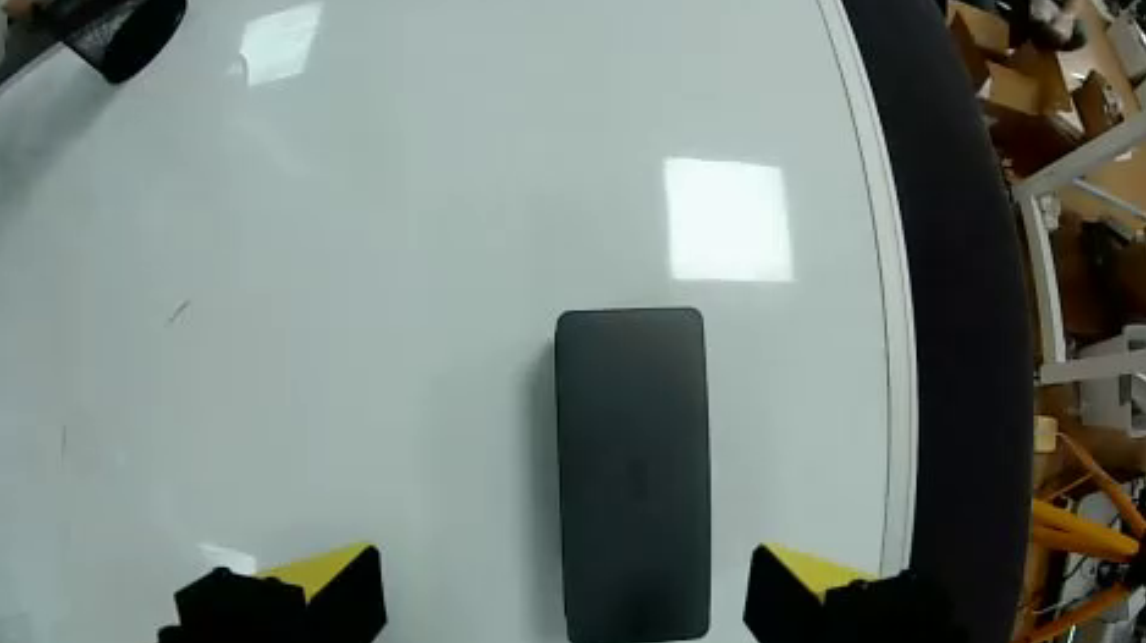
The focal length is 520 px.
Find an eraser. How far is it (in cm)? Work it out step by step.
Position in the image: (634, 477)
Endpoints: (557, 479), (709, 474)
Apparent size = √((709 - 557)² + (479 - 474)²) = 152 px
Actual size ≈ 4.7 cm
Distance from the camera = focal length · actual size / apparent size = 520 · 4.7 / 152 = 16.1 cm
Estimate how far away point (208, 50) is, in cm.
21.6
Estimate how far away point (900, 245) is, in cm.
19.8
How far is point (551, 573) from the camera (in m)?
0.189
